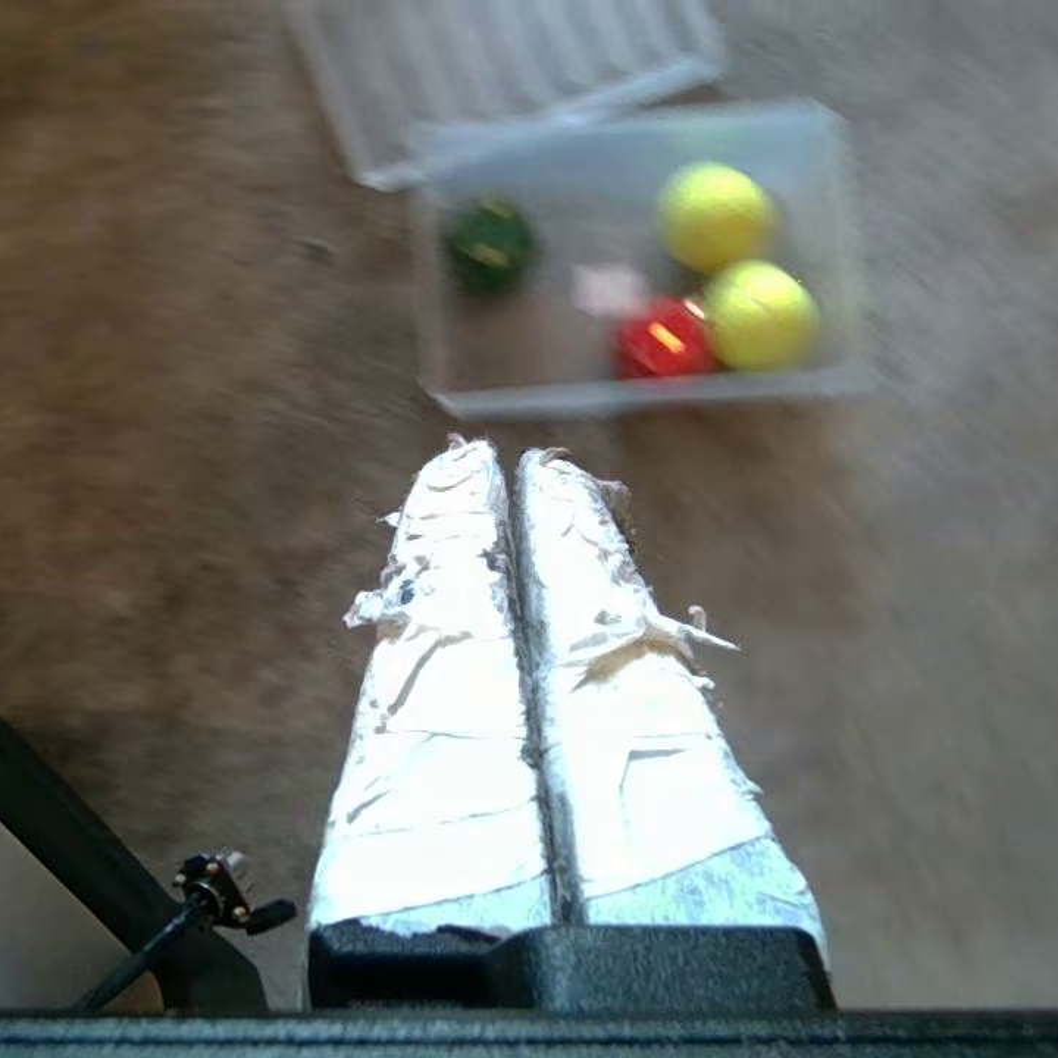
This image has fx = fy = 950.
Q: Do you know how wide the tennis ball at (x=711, y=207) is? Use cm. Tell me briefly.
A: Approximately 6.7 centimetres.
Q: Can you tell how far the tennis ball at (x=711, y=207) is from the camera? Use cm. Answer in a sentence.
A: The depth is 59.9 centimetres.
